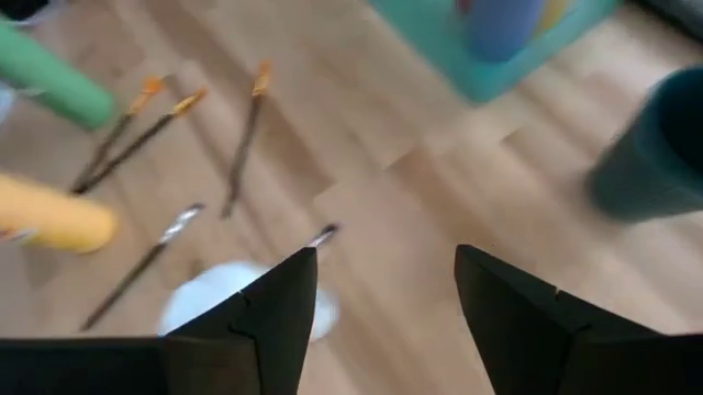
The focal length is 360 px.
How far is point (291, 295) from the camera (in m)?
0.077
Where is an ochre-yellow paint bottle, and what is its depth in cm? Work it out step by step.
Position in the image: (55, 219)
Endpoints: (50, 245), (59, 192)
Apparent size = √((59 − 50)² + (245 − 192)²) = 54 px
Physical size ≈ 4.6 cm
Depth = focal length × physical size ÷ apparent size = 360 × 4.6 ÷ 54 = 30.7 cm
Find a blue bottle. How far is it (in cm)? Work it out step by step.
Position in the image: (503, 20)
Endpoints: (467, 31), (534, 31)
Apparent size = 534 − 467 = 67 px
Physical size ≈ 4.7 cm
Depth = focal length × physical size ÷ apparent size = 360 × 4.7 ÷ 67 = 25.3 cm
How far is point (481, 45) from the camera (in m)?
0.272
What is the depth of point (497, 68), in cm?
27.0
